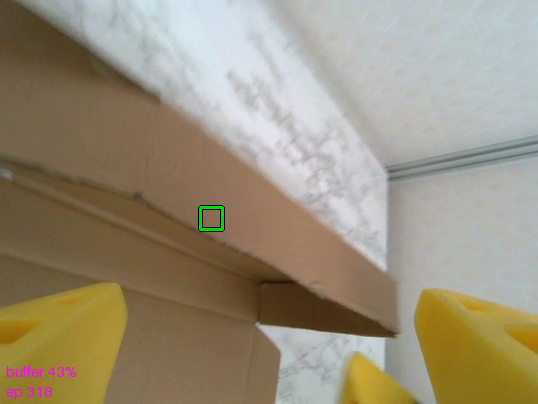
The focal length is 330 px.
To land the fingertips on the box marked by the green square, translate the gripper 2.4 centimetres left, 0.1 centimetres up and 4.3 centimetres forward.
